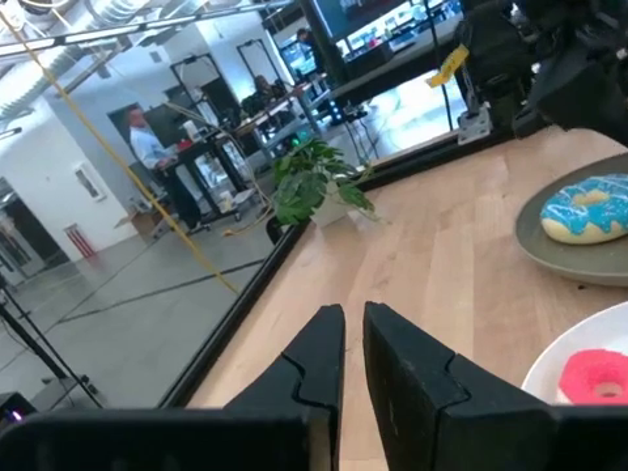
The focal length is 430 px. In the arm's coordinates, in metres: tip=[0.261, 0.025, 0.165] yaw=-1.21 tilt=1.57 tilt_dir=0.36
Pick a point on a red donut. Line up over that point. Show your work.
Red donut: pixel (606, 377)
Where the gripper would land: below the image
Offset right in the image: about 0.095 m
Offset up in the image: about 0.093 m
Image right, in the arm's axes = (cos(yaw), sin(yaw)) = (cos(-1.21), sin(-1.21)) = (0.353, -0.936)
Image up, in the arm's axes = (-sin(yaw), cos(yaw)) = (0.936, 0.353)
Move = offset right * image right + offset up * image up = 0.095 * (0.353, -0.936) + 0.093 * (0.936, 0.353) = (0.121, -0.056) m
Goal = tip + move = (0.261, 0.025) + (0.121, -0.056) = (0.382, -0.031) m
Distance to move = sqrt(0.121^2 + (-0.056)^2) = 0.133 m
Lined up already (within 0.02 m)? 0.133 >= 0.02, so no
